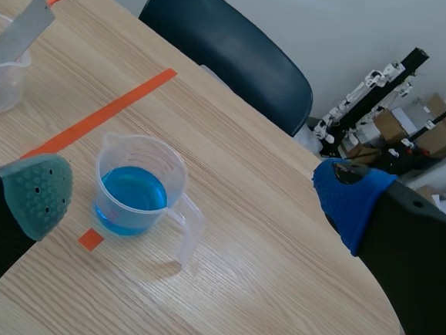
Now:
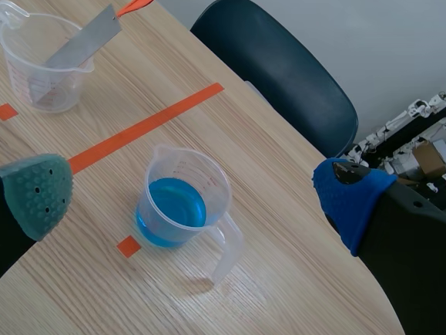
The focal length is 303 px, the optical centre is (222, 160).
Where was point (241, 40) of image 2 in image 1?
[191, 23]
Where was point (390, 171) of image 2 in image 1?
[355, 142]
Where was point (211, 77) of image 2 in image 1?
[163, 63]
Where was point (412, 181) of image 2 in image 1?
[375, 148]
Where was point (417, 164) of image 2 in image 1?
[378, 133]
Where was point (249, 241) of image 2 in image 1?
[214, 220]
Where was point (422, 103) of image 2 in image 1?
[377, 74]
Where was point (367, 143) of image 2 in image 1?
[331, 117]
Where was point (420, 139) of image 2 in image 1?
[379, 108]
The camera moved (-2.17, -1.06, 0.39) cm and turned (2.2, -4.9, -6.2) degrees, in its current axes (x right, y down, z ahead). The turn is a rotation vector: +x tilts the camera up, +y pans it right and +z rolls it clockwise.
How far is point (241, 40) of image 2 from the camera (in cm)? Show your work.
In image 1: (191, 23)
Lens distortion: small
With the camera's turn undone = (191, 23) rotated by (-2.2, 4.9, 6.2) degrees = (231, 36)
Disparity in x = 231 − 241 = -10 px
Pixels from centre = 231 − 222 = 9 px
Depth = (focal length × move right − pixels from centre × move ahead) ÷ disparity = (303 × (-2.17) − 9 × 0.39) ÷ (-10) = (-657.51 − 3.51) ÷ (-10) = -661.02 ÷ (-10) = 66.1 cm
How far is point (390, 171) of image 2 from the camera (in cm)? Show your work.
In image 1: (355, 142)
Lens distortion: small
With the camera's turn undone = (355, 142) rotated by (-2.2, 4.9, 6.2) degrees = (388, 170)
Disparity in x = 388 − 390 = -2 px, too small to triangulate
Depth ≈ 186.8 cm
